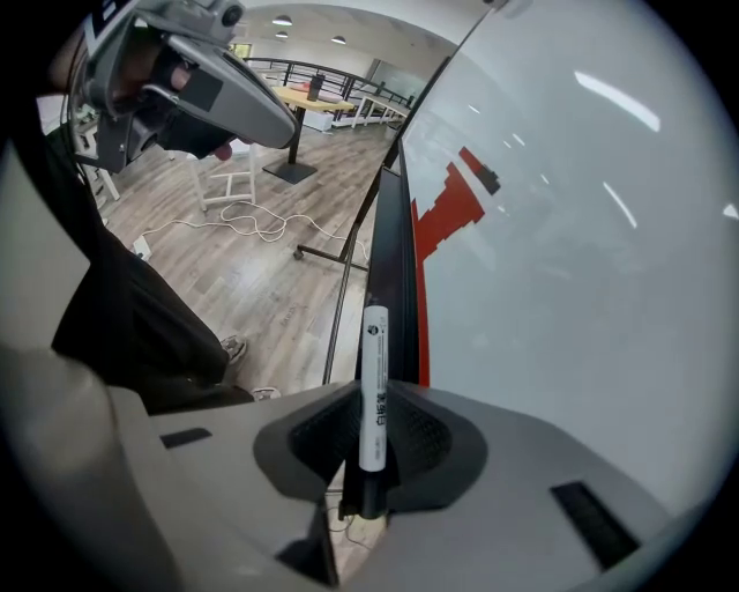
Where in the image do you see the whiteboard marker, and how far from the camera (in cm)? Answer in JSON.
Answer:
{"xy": [372, 346], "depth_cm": 11.3}

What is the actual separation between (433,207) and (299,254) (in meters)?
1.064

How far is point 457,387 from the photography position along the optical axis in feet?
0.280

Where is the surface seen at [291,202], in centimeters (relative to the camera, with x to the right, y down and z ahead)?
(-67.5, -76.8, 126.0)

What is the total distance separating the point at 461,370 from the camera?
87mm

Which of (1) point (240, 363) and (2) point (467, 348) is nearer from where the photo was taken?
(2) point (467, 348)

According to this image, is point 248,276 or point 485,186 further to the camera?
point 248,276

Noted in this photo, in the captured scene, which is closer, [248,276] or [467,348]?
[467,348]

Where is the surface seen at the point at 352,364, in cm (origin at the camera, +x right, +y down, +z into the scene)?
(-11.4, 38.0, 92.2)

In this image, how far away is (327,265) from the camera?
45.14 inches

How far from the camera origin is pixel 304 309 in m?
0.970

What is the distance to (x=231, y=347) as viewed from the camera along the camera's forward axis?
669mm

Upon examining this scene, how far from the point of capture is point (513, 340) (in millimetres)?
66

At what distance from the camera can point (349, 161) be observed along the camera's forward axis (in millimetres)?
1858

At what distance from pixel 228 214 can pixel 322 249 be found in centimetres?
80.5

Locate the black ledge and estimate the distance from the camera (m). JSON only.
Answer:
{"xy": [393, 276], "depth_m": 0.169}

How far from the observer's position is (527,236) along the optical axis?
0.069 m

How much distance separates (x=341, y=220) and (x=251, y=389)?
1.321 meters

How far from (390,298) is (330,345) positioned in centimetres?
47.2
